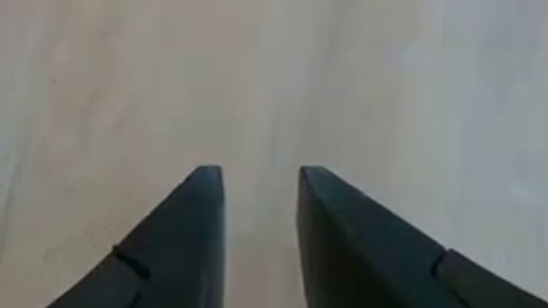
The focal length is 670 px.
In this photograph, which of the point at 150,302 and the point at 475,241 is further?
the point at 475,241

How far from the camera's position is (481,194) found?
156mm

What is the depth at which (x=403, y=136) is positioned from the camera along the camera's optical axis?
15.4 cm

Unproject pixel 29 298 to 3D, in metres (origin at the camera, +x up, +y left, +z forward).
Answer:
(-0.029, 0.049, 0.133)

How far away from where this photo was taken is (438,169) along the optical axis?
0.155 m

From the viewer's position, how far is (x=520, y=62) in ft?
0.535

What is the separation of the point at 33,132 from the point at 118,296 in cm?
8.1

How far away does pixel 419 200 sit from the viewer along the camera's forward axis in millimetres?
153

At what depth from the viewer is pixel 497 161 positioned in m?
0.158

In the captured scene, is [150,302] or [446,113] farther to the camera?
[446,113]

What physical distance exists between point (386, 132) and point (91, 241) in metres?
0.069

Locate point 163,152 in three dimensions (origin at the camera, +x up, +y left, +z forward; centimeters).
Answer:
(0.0, 2.4, 14.2)

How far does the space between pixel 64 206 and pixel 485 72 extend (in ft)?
0.328

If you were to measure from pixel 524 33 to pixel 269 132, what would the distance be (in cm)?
6.8

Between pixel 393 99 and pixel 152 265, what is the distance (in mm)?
95

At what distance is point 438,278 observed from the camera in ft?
0.241

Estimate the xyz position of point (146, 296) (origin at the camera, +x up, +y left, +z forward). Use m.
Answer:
(-0.014, 0.013, 0.066)

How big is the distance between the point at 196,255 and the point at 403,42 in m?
0.098

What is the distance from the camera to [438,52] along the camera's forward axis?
15.9cm

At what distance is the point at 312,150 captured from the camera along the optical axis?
149 mm
